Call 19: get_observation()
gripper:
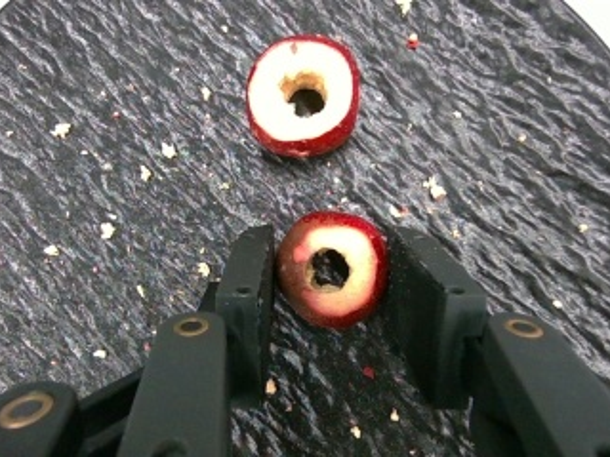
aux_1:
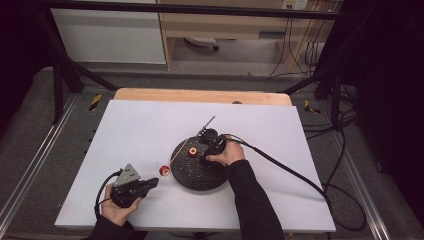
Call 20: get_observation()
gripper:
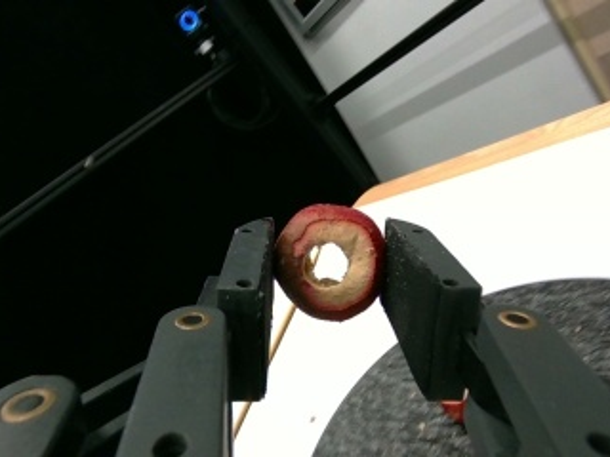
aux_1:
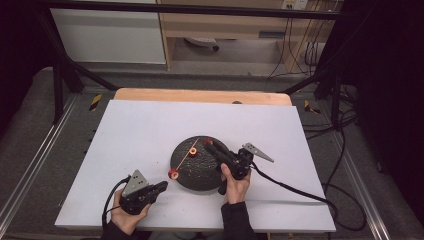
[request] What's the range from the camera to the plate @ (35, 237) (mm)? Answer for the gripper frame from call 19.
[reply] 118 mm.
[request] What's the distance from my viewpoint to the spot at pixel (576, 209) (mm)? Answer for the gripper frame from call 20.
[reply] 280 mm.
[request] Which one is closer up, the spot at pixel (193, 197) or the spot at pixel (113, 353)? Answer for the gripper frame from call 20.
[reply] The spot at pixel (113, 353).
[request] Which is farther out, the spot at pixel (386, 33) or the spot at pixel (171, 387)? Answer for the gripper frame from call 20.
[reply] The spot at pixel (386, 33).
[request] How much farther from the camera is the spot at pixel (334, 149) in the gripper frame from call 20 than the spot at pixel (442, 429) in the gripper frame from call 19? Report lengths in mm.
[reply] 1400 mm.
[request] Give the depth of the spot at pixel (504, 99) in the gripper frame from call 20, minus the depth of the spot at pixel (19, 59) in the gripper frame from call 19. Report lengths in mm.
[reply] 1246 mm.
